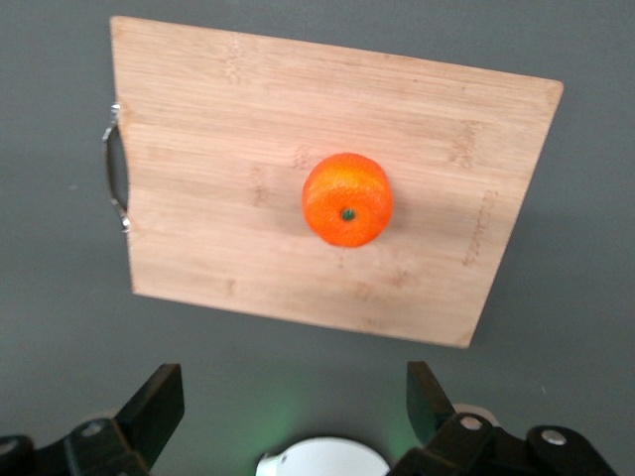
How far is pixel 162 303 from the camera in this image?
39.0cm

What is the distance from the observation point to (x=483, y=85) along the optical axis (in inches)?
10.85

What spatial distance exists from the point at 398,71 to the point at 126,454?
27.5 cm

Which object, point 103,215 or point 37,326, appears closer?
point 103,215

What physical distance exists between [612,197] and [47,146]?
480mm

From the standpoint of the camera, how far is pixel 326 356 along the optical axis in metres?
0.40

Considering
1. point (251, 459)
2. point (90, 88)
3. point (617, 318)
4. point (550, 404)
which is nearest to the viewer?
point (90, 88)

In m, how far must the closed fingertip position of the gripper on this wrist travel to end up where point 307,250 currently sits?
0.19

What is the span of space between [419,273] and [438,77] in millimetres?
160

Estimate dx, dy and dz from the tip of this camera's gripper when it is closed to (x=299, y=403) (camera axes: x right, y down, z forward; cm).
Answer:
(-1.4, 11.8, 26.6)

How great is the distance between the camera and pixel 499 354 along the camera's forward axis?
1.252ft

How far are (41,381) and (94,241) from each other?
0.712ft

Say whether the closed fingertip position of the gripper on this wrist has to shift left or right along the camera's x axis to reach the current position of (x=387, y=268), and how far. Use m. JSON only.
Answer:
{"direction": "right", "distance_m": 0.070}

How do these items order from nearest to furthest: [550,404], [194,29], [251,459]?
[194,29] → [550,404] → [251,459]

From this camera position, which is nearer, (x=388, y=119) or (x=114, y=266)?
(x=388, y=119)

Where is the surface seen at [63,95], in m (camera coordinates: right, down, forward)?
(-0.211, -0.121, 0.314)

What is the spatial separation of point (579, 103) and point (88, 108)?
0.39m

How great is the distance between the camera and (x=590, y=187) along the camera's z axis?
309 mm

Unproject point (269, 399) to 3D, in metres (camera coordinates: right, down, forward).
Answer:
(-0.057, 0.177, 0.431)

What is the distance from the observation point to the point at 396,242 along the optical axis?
0.33 m

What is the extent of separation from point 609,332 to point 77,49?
526mm

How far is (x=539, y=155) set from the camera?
30.2 cm

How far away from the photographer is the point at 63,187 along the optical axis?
1.141 ft

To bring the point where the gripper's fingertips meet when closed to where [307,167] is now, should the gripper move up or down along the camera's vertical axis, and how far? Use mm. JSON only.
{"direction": "up", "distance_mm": 123}

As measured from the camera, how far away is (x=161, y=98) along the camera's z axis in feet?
0.98

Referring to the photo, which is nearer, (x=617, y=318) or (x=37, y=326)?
(x=617, y=318)

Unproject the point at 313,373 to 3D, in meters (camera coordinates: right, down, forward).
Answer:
(-0.008, 0.140, 0.410)
